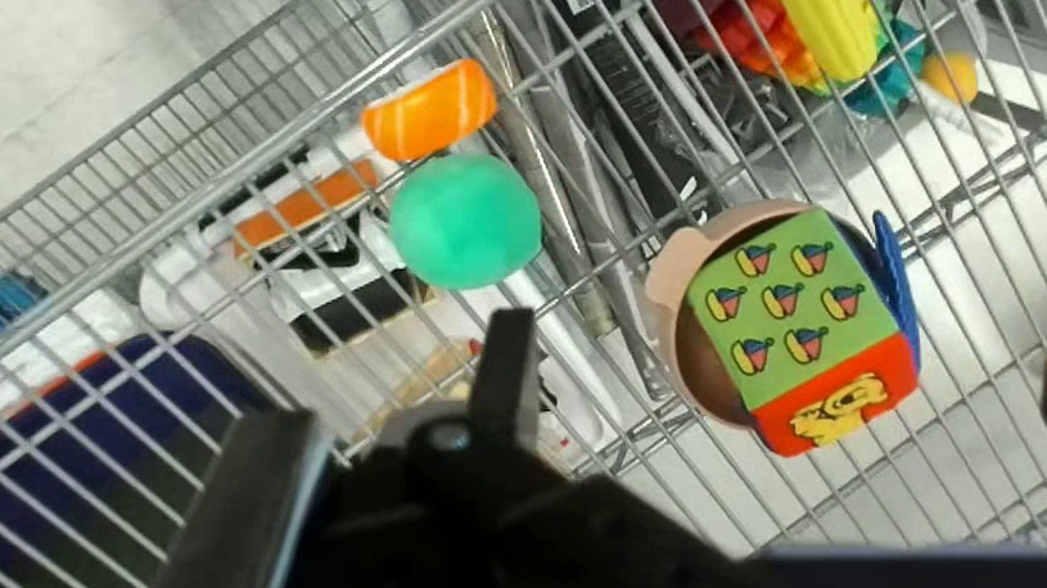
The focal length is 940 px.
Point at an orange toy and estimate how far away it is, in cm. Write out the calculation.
Pixel: (432, 109)
Edges: (373, 144), (493, 83)
Apparent size = sqrt((493 - 373)**2 + (144 - 83)**2) = 135 px
True size ~ 6.0 cm
Distance = focal length * true size / apparent size = 940 * 6.0 / 135 = 41.8 cm
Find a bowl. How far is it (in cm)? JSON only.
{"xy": [682, 271], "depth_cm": 45.2}
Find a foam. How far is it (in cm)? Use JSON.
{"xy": [799, 320], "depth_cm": 42.9}
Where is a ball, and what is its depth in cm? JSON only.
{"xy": [464, 220], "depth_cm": 40.4}
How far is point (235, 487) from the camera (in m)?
0.106
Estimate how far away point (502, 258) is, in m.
0.415
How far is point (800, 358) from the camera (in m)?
0.418
